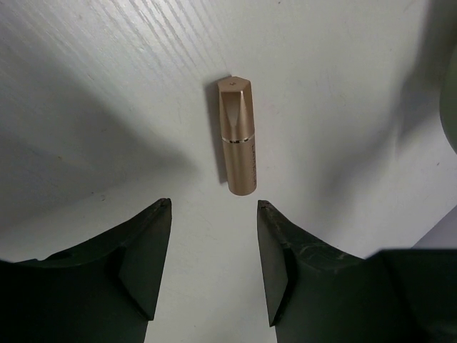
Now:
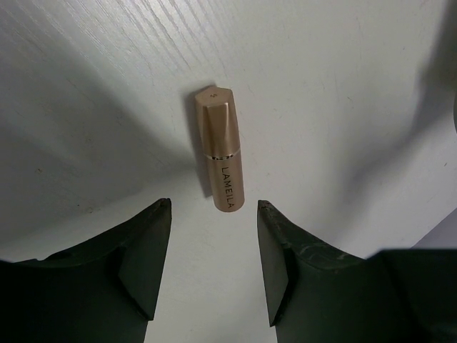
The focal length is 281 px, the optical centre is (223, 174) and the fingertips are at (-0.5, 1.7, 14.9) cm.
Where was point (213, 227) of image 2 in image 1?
[217, 219]
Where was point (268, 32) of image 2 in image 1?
[265, 33]
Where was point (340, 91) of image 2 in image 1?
[332, 88]
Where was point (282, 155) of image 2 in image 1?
[280, 150]
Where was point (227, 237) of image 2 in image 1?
[231, 229]
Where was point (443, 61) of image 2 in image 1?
[427, 63]
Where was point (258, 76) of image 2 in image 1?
[257, 74]
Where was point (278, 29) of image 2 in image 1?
[274, 30]
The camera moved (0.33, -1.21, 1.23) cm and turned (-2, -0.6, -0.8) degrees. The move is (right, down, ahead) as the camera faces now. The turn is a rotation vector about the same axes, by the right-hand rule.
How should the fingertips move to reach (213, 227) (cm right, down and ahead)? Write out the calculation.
Match in image 1: (217, 219)
Lens distortion: small
Corrected for the turn = (217, 219) rotated by (2, 0.6, 0.8) degrees = (219, 209)
Parallax in y = 209 - 227 = -18 px
Pixels from centre = 209 - 174 = 35 px
Depth = (focal length · move down - pixels from centre · move ahead) / parallax = (281 · (-1.21) - 35 · 1.23) / (-18) = (-340.01 - 43.05) / (-18) = -383.06 / (-18) = 21.3 cm
Right of the camera = (x - centre x) · depth / focal length = (213 - 223) · 21.3 / 281 = -0.8 cm
Down from the camera = (y - centre y) · depth / focal length = (227 - 174) · 21.3 / 281 = 4.0 cm
Offset = (right, down, depth) - fingertips = (-0.8, 4.0, 21.3) - (-0.5, 1.7, 14.9) = (-0.3, 2.3, 6.4) cm
Is that point where the fingertips would close? no
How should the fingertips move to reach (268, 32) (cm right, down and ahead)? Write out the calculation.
Match in image 1: (265, 33)
Lens distortion: small
Corrected for the turn = (265, 33) rotated by (2, 0.6, 0.8) degrees = (271, 21)
Parallax in y = 21 - 32 = -11 px
Pixels from centre = 21 - 174 = -153 px
Depth = (focal length · move down - pixels from centre · move ahead) / parallax = (281 · (-1.21) - (-153) · 1.23) / (-11) = (-340.01 - (-188.19)) / (-11) = -151.82 / (-11) = 13.8 cm
Right of the camera = (x - centre x) · depth / focal length = (268 - 223) · 13.8 / 281 = 2.2 cm
Down from the camera = (y - centre y) · depth / focal length = (32 - 174) · 13.8 / 281 = -7.0 cm
Offset = (right, down, depth) - fingertips = (2.2, -7.0, 13.8) - (-0.5, 1.7, 14.9) = (2.7, -8.7, -1.1) cm
Is that point where the fingertips would close? no
